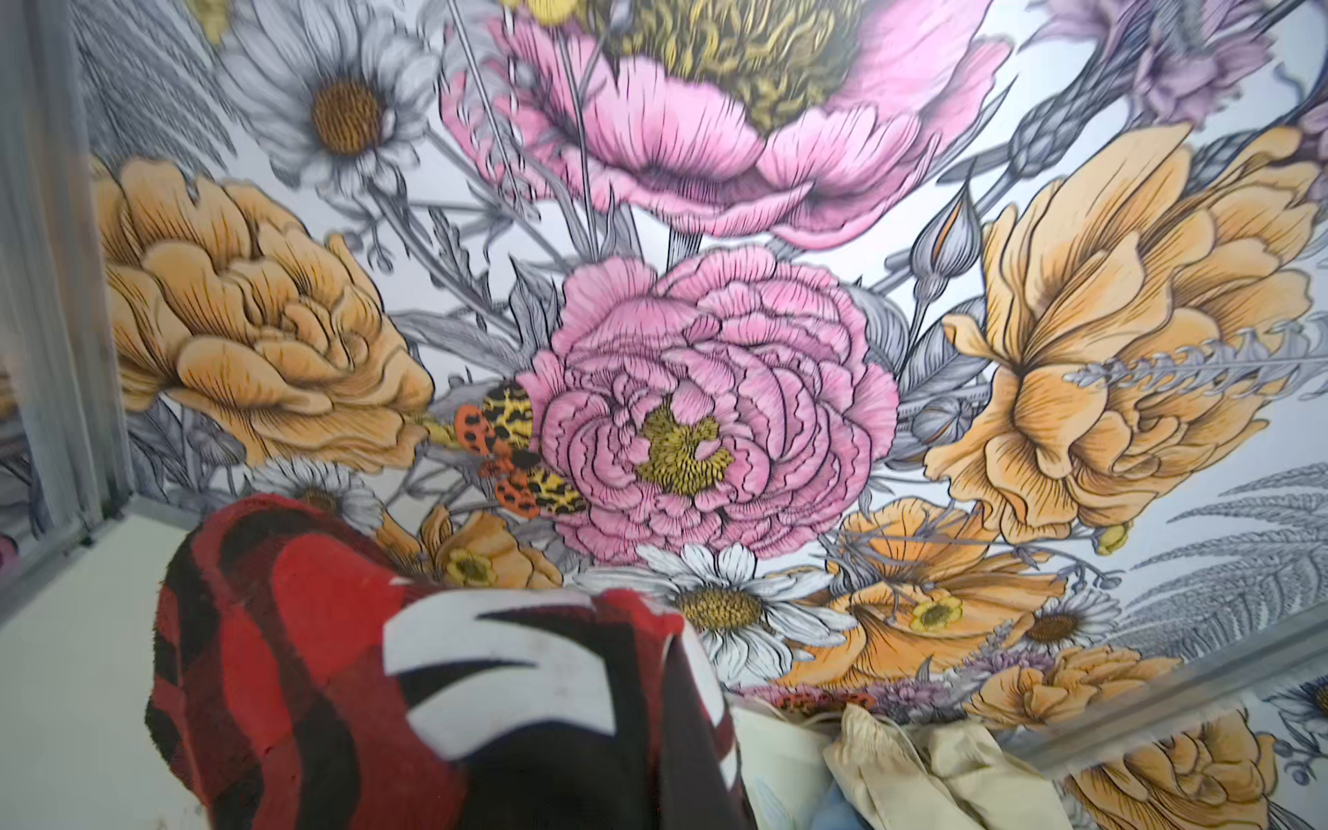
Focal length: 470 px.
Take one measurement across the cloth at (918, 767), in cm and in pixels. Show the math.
True span ~ 26.3 cm
Endpoints: (829, 767), (1028, 767)
Span in pixels = 1028 - 829 = 199 px
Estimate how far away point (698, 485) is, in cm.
45.5
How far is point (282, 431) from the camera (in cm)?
43.7
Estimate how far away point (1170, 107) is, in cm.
28.6
